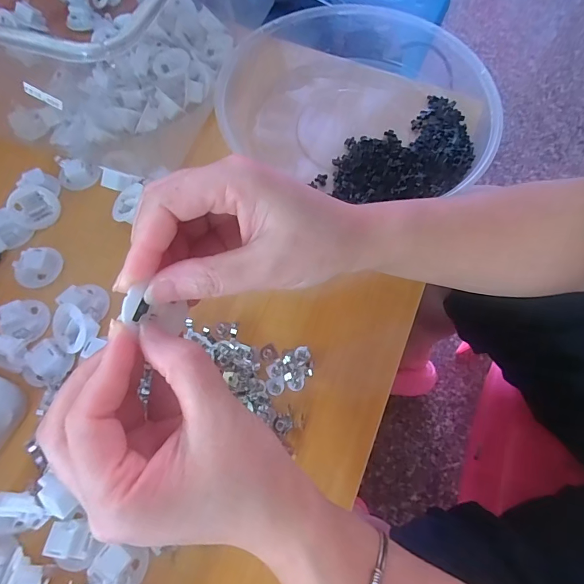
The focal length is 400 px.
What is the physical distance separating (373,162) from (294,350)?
0.17 metres

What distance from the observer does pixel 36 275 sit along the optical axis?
1.043ft

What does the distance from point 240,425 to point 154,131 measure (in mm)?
291

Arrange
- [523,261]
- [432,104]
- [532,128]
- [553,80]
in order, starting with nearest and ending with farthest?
1. [523,261]
2. [432,104]
3. [532,128]
4. [553,80]

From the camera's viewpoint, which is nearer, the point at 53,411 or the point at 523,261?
the point at 53,411

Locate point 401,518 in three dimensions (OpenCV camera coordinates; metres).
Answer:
(0.186, 0.381, 0.687)

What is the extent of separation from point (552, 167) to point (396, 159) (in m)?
0.98

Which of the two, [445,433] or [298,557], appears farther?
[445,433]

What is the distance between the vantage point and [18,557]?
24.2 cm

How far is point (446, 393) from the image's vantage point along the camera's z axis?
0.77 metres

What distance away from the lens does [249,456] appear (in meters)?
0.17

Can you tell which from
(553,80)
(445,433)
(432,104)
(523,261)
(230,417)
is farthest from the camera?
(553,80)

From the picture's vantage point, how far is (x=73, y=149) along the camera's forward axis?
358 mm

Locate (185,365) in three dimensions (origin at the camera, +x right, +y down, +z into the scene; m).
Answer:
(-0.043, 0.030, 0.171)

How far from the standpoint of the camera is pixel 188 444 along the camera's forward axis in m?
0.17

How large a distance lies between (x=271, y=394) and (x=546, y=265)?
0.679ft

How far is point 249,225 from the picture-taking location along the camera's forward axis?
189 mm

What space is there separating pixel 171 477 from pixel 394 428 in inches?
25.59

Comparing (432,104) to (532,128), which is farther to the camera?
(532,128)

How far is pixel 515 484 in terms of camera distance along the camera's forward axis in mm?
446

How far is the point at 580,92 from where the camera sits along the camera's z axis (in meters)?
1.27

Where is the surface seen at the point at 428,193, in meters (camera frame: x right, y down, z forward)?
(0.107, -0.077, 0.302)

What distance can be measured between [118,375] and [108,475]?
3.6cm
